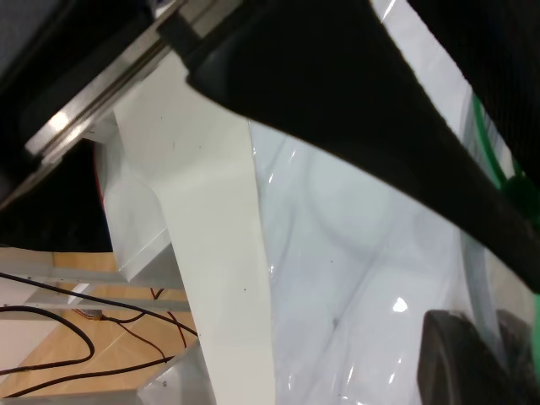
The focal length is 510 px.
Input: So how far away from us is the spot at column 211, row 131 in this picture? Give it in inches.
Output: 15.1 in
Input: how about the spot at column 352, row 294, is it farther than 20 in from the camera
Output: nope
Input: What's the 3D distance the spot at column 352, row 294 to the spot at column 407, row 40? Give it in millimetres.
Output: 139 mm
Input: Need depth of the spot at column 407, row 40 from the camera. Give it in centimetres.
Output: 27.8 cm
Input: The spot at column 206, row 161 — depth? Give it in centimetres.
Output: 38.3 cm
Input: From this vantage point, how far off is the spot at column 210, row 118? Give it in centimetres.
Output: 38.8 cm
